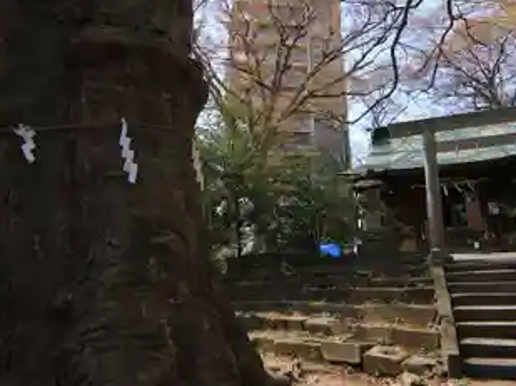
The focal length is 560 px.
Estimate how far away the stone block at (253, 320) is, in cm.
798.0
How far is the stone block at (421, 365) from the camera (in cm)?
533.6
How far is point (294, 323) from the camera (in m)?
7.49
